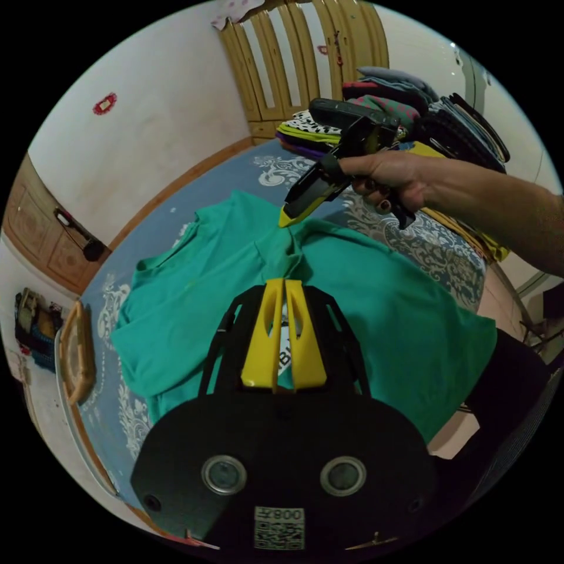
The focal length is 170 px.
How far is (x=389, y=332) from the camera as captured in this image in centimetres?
27.5

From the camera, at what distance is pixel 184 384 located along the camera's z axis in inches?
11.57

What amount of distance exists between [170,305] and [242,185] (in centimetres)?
50.3

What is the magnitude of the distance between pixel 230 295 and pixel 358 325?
0.281 meters

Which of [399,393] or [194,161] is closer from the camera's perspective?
[399,393]

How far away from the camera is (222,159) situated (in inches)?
79.78

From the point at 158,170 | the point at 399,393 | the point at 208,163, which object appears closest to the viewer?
the point at 399,393

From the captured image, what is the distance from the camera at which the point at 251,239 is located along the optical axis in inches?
16.87

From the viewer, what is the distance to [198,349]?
32.3cm

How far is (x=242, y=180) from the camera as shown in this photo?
0.581 meters

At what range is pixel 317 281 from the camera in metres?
0.342

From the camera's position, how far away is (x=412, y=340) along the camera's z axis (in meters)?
0.257

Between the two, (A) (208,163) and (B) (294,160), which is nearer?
(B) (294,160)

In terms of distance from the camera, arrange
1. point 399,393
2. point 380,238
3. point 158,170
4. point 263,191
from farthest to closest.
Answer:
point 158,170
point 263,191
point 380,238
point 399,393

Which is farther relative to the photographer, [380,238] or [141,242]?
[141,242]

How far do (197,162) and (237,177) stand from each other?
2.104 meters

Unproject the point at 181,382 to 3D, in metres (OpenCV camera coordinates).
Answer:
(-0.236, 0.218, 0.296)

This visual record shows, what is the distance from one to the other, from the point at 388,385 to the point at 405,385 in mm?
37

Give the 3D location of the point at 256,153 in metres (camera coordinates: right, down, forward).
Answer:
(-0.151, -0.706, 0.695)

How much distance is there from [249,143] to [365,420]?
131.58 inches

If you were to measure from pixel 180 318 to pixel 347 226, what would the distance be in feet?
1.632

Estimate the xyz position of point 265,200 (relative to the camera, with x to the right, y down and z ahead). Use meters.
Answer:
(-0.061, -0.273, 0.479)

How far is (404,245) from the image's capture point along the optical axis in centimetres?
36.1
